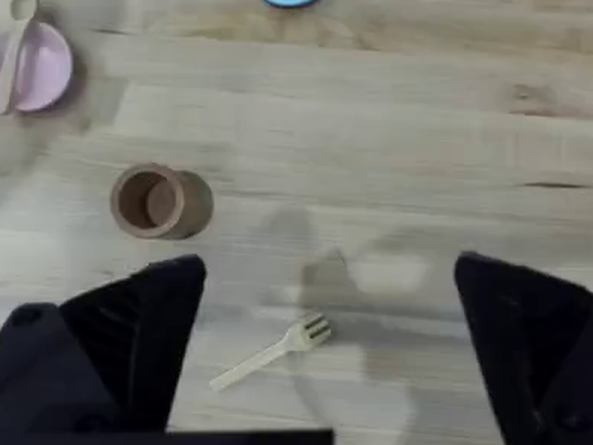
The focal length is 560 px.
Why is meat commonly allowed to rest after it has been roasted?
Resting allows the meat to retain more of its juices when it is carved.
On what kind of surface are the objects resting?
A light wooden surface
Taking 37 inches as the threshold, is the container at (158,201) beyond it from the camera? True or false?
False.
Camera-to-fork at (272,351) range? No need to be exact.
18 inches.
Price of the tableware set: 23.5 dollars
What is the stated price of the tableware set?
The stated price of the tableware set is 23.5 dollars.
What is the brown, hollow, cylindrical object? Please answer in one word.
Cup
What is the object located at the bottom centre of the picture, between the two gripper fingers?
The object is a pale-coloured fork.
